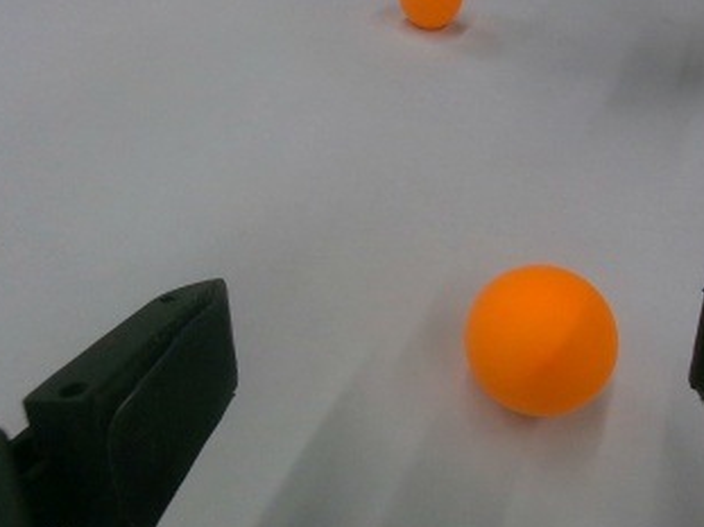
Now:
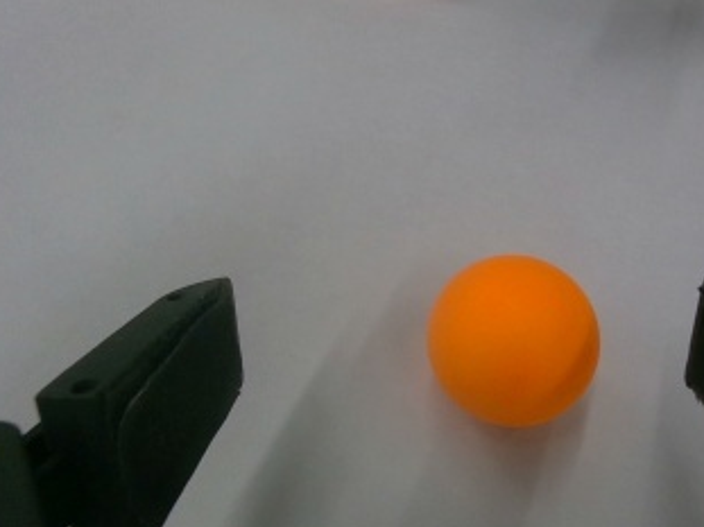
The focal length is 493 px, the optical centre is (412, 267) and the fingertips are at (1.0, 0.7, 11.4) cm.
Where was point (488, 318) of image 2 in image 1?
[519, 318]
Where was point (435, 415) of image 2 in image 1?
[467, 413]
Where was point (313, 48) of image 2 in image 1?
[348, 91]
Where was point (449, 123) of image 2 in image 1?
[474, 157]
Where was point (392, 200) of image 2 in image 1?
[424, 222]
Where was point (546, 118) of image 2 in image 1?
[564, 155]
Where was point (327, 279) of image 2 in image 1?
[365, 292]
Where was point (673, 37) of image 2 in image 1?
[680, 90]
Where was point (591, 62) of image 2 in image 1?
[604, 109]
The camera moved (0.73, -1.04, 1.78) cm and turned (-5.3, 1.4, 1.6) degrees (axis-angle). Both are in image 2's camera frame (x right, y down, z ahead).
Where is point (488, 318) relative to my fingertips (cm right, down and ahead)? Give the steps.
In image 1: (519, 318)
Lens distortion: small
Without the rotation = (519, 318) rotated by (5.3, -1.4, -1.6) degrees = (507, 269)
Parallax in y = 269 - 318 = -49 px
Pixels from centre = 269 - 267 = 2 px
Depth = (focal length * move down - pixels from centre * move ahead) / parallax = (493 * (-1.04) - 2 * 1.78) / (-49) = (-512.72 - 3.56) / (-49) = -516.28 / (-49) = 10.5 cm
Right of the camera = (x - centre x) * depth / focal length = (488 - 412) * 10.5 / 493 = 1.6 cm
Down from the camera = (y - centre y) * depth / focal length = (318 - 267) * 10.5 / 493 = 1.1 cm
Offset = (right, down, depth) - fingertips = (1.6, 1.1, 10.5) - (1.0, 0.7, 11.4) = (0.6, 0.4, -0.9) cm
Between the fingers? yes
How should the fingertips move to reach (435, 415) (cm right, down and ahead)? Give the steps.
In image 1: (467, 413)
Lens distortion: small
Without the rotation = (467, 413) rotated by (5.3, -1.4, -1.6) degrees = (457, 363)
Parallax in y = 363 - 415 = -52 px
Pixels from centre = 363 - 267 = 96 px
Depth = (focal length * move down - pixels from centre * move ahead) / parallax = (493 * (-1.04) - 96 * 1.78) / (-52) = (-512.72 - 170.88) / (-52) = -683.6 / (-52) = 13.1 cm
Right of the camera = (x - centre x) * depth / focal length = (435 - 412) * 13.1 / 493 = 0.6 cm
Down from the camera = (y - centre y) * depth / focal length = (415 - 267) * 13.1 / 493 = 3.9 cm
Offset = (right, down, depth) - fingertips = (0.6, 3.9, 13.1) - (1.0, 0.7, 11.4) = (-0.4, 3.2, 1.7) cm
Between the fingers? no
